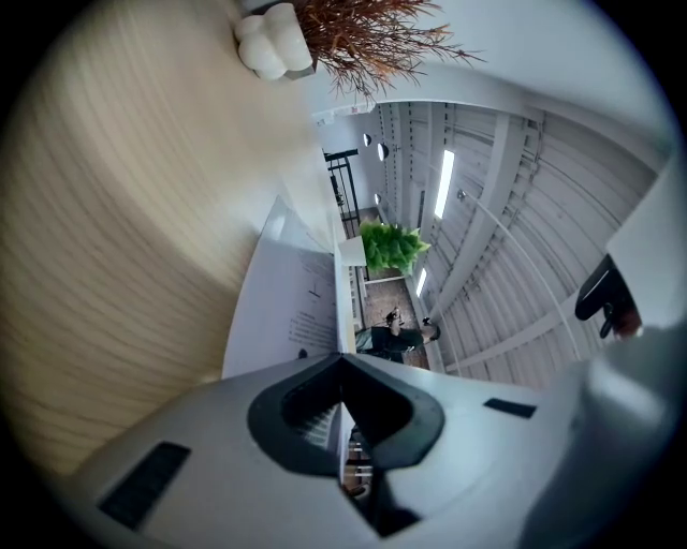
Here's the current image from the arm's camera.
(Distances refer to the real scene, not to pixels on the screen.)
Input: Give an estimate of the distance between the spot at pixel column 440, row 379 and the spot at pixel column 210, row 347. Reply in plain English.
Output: The distance of the spot at pixel column 440, row 379 from the spot at pixel column 210, row 347 is about 123 mm.
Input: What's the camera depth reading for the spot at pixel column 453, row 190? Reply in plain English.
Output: The depth of the spot at pixel column 453, row 190 is 2567 mm.
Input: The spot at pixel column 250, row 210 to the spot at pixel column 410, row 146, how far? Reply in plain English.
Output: Going straight from the spot at pixel column 250, row 210 to the spot at pixel column 410, row 146 covers 5014 mm.
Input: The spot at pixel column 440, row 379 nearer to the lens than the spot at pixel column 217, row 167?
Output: Yes
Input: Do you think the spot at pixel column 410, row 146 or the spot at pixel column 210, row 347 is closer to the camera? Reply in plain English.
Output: Of the spot at pixel column 410, row 146 and the spot at pixel column 210, row 347, the camera is closer to the spot at pixel column 210, row 347.
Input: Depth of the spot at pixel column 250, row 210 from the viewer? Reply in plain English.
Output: The distance between the camera and the spot at pixel column 250, row 210 comes out to 133 mm.
